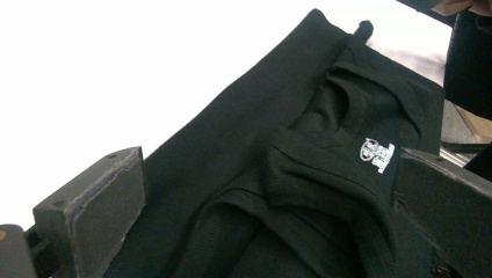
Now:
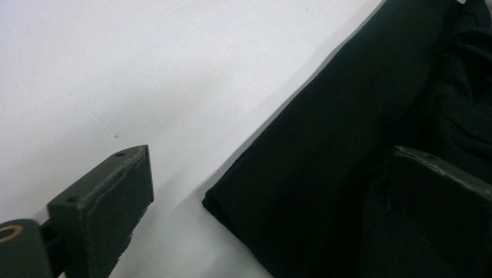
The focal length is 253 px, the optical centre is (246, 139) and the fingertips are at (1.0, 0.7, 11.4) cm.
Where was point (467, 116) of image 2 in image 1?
[294, 144]
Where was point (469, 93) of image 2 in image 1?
[331, 119]
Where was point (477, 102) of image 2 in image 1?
[339, 126]
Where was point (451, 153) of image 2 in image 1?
[273, 177]
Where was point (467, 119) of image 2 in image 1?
[292, 147]
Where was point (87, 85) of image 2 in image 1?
out of view
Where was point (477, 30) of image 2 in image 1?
[341, 66]
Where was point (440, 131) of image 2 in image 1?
[268, 159]
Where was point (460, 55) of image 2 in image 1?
[331, 86]
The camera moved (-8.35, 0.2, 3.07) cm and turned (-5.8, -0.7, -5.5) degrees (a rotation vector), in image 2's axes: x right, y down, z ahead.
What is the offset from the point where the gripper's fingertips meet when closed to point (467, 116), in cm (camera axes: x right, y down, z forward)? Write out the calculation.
Match in image 1: (294, 144)
Lens distortion: small
Without the rotation = (294, 144) rotated by (5.8, 0.7, 5.5) degrees = (298, 123)
Shift in x = 298 - 467 = -169 px
Pixels from centre = 298 - 246 = 52 px
Depth = (focal length · move right - pixels from centre · move ahead) / shift = (253 · (-8.35) - 52 · 3.07) / (-169) = (-2112.55 - 159.64) / (-169) = -2272.19 / (-169) = 13.4 cm
Right of the camera ≈ 11.9 cm
Down from the camera ≈ -1.2 cm
Offset = (right, down, depth) - fingertips = (11.9, -1.2, 13.4) - (1.0, 0.7, 11.4) = (10.9, -1.9, 2.0) cm
Between the fingers? no
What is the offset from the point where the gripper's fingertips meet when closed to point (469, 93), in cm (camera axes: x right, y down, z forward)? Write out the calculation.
Match in image 1: (331, 119)
Lens distortion: small
Without the rotation = (331, 119) rotated by (5.8, 0.7, 5.5) degrees = (338, 101)
Shift in x = 338 - 469 = -131 px
Pixels from centre = 338 - 246 = 92 px
Depth = (focal length · move right - pixels from centre · move ahead) / shift = (253 · (-8.35) - 92 · 3.07) / (-131) = (-2112.55 - 282.44) / (-131) = -2394.99 / (-131) = 18.3 cm
Right of the camera ≈ 16.4 cm
Down from the camera ≈ -3.4 cm
Offset = (right, down, depth) - fingertips = (16.4, -3.4, 18.3) - (1.0, 0.7, 11.4) = (15.4, -4.1, 6.9) cm
Between the fingers? no
